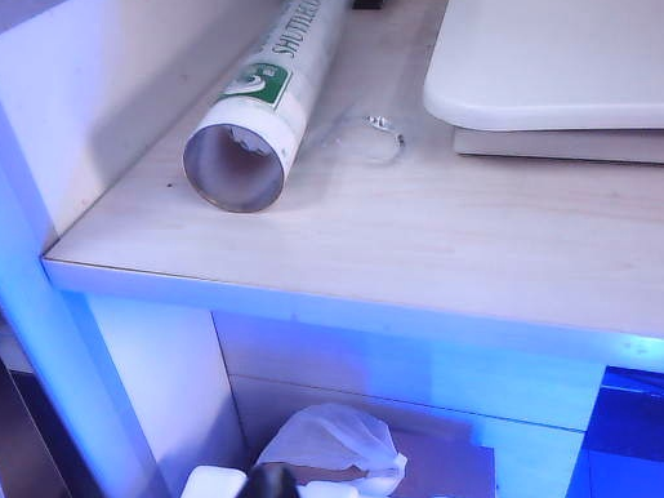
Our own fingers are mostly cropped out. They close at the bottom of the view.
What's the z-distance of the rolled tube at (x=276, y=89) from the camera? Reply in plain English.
About 41.6 cm.
